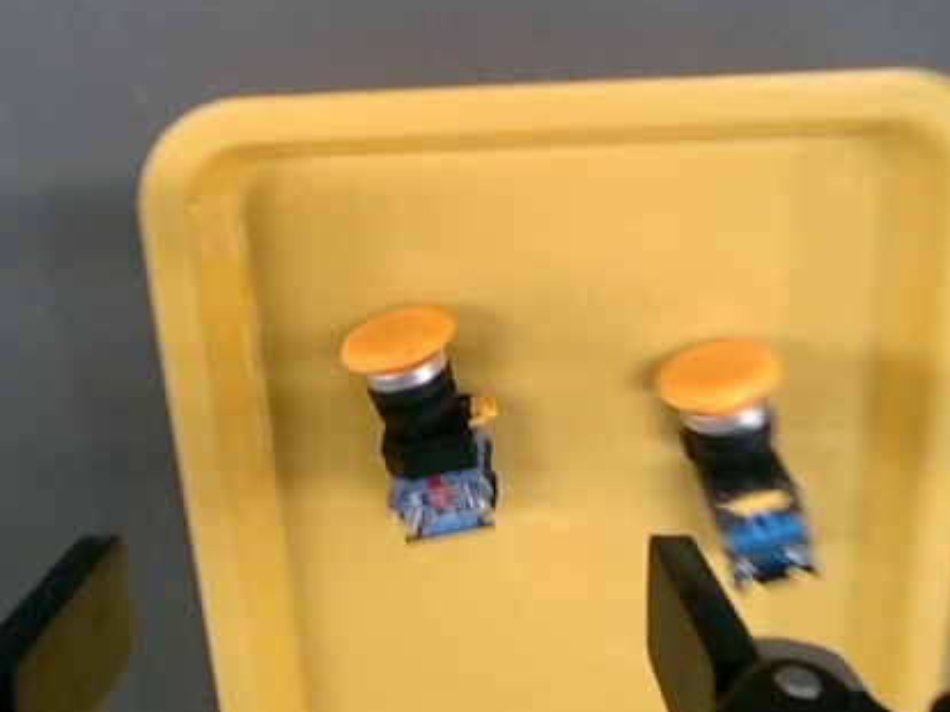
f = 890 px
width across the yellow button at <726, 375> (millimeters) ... 38
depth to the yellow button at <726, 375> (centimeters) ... 29.0
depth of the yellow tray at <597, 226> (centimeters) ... 30.5
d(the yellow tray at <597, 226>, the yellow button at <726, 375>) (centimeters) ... 6.5
